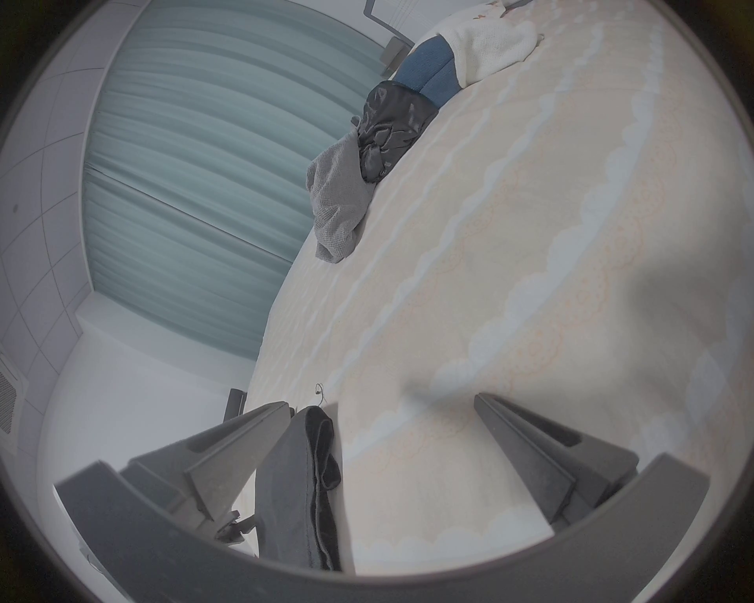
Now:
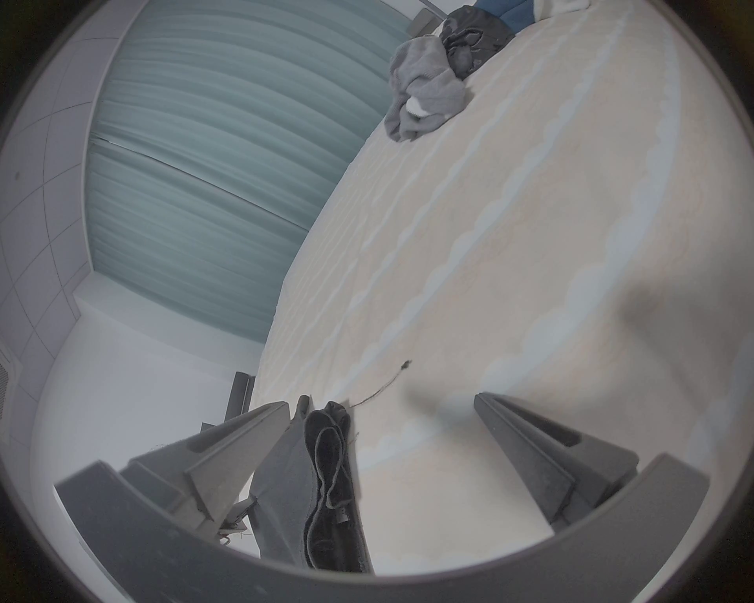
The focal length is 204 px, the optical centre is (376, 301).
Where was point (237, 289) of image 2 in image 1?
[230, 313]
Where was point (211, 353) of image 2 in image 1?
[207, 371]
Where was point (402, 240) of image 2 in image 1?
[298, 376]
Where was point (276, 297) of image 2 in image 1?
[266, 320]
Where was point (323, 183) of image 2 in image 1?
[304, 219]
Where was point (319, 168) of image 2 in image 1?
[299, 205]
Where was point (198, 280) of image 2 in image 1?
[193, 304]
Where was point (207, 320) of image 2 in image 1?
[203, 340]
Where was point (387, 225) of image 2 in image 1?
[299, 351]
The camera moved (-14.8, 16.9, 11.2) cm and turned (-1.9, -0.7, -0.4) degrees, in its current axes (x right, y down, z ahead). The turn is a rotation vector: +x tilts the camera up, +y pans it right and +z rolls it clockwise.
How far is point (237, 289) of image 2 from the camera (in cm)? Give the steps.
In image 1: (230, 313)
Lens distortion: too large to triangulate
Depth by eye ≈ 175.2 cm
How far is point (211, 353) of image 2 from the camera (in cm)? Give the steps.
In image 1: (207, 371)
Lens distortion: too large to triangulate
Depth by eye ≈ 184.3 cm
